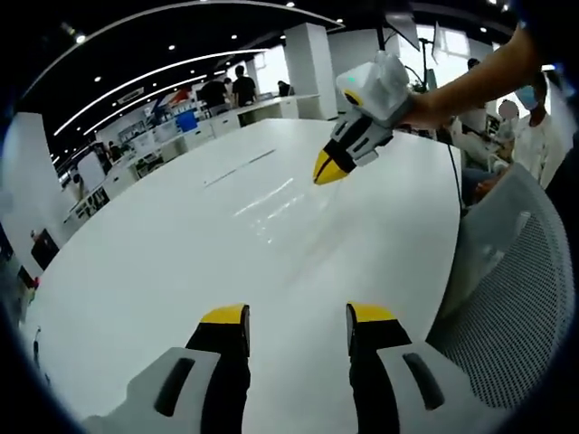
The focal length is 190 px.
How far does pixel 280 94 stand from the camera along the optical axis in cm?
397.0

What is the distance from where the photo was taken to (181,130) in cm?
202.5

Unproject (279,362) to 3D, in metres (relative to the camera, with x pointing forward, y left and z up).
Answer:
(0.159, 0.016, -0.151)

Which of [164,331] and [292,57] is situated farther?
[292,57]

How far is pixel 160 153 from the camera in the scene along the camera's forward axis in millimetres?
3355

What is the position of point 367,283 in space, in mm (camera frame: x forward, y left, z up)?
(218, -92, -82)

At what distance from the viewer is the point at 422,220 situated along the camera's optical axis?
283 millimetres

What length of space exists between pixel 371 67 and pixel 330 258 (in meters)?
0.246

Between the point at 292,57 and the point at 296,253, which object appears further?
the point at 292,57

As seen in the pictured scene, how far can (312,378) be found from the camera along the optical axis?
0.141 m

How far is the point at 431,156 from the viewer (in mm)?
474

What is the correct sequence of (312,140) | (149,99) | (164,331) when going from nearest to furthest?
(164,331) → (312,140) → (149,99)

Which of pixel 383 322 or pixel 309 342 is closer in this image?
pixel 383 322

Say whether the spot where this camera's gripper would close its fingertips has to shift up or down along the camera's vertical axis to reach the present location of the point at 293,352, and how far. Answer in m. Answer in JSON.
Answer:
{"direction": "down", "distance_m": 0.091}

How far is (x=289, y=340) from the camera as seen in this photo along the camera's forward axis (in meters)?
0.178

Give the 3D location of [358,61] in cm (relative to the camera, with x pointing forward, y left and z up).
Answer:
(333.3, -157.3, 385.1)

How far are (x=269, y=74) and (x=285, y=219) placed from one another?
19.788ft

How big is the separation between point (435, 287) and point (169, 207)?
599mm

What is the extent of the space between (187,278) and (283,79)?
569.2cm

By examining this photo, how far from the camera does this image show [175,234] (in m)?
0.350

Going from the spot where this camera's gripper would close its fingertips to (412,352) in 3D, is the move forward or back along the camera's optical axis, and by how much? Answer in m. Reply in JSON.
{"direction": "back", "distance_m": 0.075}

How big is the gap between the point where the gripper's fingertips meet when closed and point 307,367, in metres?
0.107

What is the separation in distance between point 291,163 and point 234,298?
0.400 metres

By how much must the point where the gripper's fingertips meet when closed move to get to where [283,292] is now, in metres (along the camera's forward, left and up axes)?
(0.104, 0.011, -0.043)

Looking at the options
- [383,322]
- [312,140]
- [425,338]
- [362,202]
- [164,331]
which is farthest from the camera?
[312,140]

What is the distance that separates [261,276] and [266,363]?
12.1 centimetres

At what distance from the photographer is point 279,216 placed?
1.138 ft
